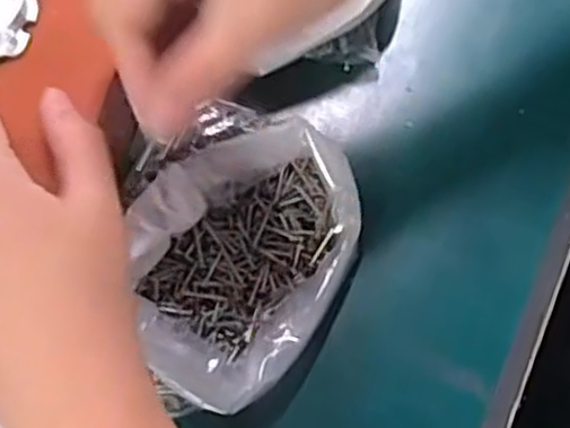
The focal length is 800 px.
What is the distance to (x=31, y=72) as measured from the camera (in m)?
0.307

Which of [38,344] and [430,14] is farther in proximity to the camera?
[430,14]

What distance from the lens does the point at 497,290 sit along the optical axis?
350 millimetres

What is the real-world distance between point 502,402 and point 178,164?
16.8 cm

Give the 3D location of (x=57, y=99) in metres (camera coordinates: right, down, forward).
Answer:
(-0.082, -0.041, 0.291)

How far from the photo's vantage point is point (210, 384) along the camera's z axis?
311 mm

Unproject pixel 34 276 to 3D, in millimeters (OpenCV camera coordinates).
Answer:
(-77, 19, 248)

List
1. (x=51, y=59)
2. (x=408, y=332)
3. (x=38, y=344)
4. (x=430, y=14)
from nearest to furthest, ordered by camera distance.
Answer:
(x=38, y=344)
(x=51, y=59)
(x=408, y=332)
(x=430, y=14)

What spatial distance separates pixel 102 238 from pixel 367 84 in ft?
0.568

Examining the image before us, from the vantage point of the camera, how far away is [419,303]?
350 mm

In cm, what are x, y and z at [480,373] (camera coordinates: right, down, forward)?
(8.3, 6.7, 33.6)

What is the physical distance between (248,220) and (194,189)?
0.096ft

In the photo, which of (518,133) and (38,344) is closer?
(38,344)

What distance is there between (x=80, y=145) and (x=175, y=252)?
0.083 meters

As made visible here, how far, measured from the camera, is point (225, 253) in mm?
351

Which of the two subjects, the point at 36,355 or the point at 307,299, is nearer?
the point at 36,355

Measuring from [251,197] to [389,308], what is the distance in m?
0.078

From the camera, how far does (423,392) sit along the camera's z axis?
33.6cm

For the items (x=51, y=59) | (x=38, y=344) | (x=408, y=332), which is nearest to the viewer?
(x=38, y=344)

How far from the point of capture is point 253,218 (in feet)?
1.159

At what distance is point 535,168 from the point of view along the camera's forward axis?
1.199 ft

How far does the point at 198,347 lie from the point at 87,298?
0.072 meters

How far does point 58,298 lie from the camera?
24.9cm
